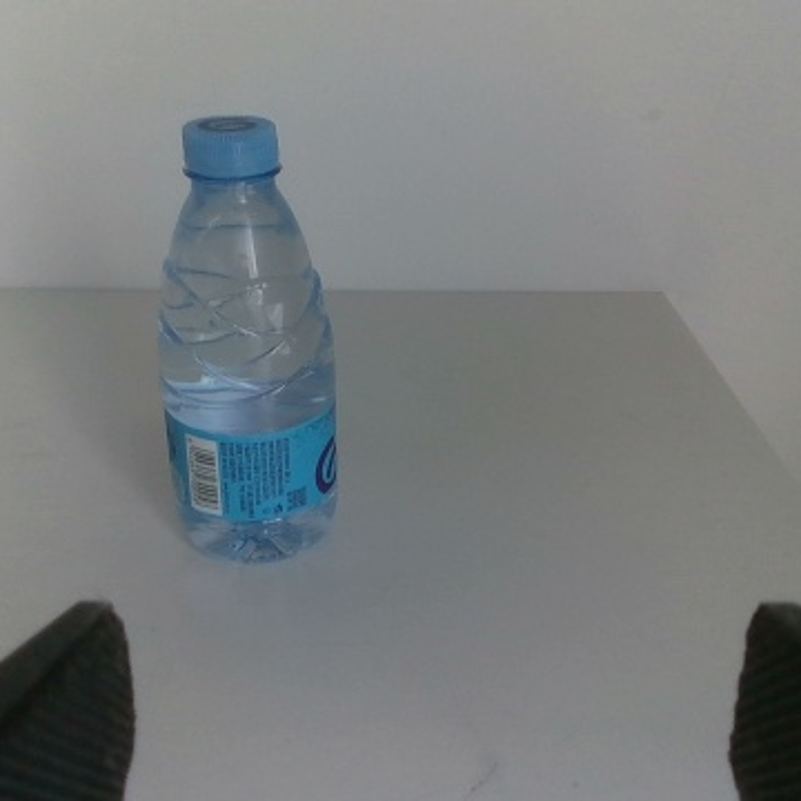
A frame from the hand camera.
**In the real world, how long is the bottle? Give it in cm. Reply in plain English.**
Best guess, 16.6 centimetres.

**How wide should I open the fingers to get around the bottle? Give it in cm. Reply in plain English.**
About 6.2 centimetres, judging by the image.

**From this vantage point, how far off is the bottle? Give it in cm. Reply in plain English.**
It's 35.3 centimetres away.

